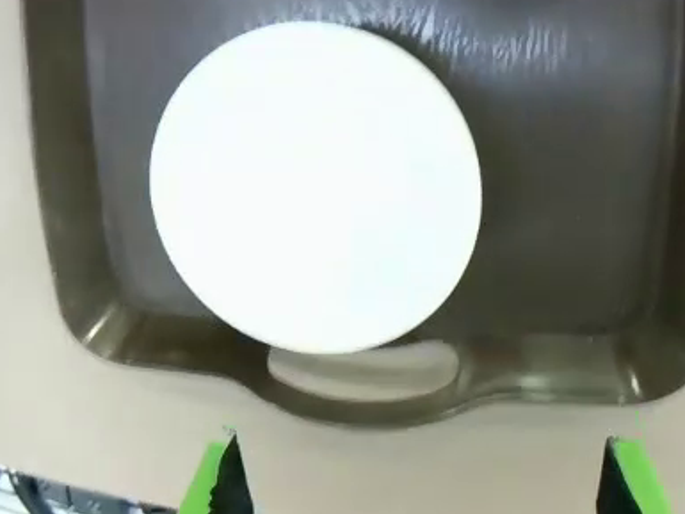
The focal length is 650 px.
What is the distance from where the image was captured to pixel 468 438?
296 mm

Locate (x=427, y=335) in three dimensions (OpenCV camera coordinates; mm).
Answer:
(37, 34, 279)

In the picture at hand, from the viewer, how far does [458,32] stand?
0.758ft

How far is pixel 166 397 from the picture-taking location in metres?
0.328

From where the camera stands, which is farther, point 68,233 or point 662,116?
point 68,233

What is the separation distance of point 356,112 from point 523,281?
0.360 ft

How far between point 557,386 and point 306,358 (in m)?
0.113

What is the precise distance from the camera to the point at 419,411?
0.847 feet

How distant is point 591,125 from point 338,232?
0.107m

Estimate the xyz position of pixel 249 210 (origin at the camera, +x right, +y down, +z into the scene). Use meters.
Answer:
(-0.031, -0.016, 0.216)

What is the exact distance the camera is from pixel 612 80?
22.4cm

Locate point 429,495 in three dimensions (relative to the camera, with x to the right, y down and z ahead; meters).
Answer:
(0.043, 0.122, 0.313)

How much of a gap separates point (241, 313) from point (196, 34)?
11.8 cm

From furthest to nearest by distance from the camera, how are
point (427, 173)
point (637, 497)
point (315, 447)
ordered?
point (315, 447)
point (427, 173)
point (637, 497)

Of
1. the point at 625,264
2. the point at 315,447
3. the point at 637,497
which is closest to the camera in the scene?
the point at 637,497

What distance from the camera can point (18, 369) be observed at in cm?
35.0

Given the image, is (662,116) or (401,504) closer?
(662,116)

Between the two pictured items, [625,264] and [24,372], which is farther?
[24,372]

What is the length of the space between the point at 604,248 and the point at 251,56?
0.513 ft

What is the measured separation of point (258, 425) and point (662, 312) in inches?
7.96

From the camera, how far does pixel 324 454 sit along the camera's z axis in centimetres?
31.8

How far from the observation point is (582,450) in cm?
28.5

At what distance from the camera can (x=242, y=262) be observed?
0.222 m
